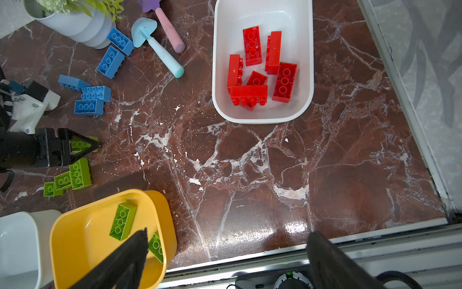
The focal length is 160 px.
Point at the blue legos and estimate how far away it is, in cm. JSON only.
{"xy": [96, 94], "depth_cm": 39.0}
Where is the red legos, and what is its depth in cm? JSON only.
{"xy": [258, 80], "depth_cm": 31.4}
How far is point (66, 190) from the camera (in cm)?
40.7
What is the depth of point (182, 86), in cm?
36.9
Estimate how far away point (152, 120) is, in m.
0.376
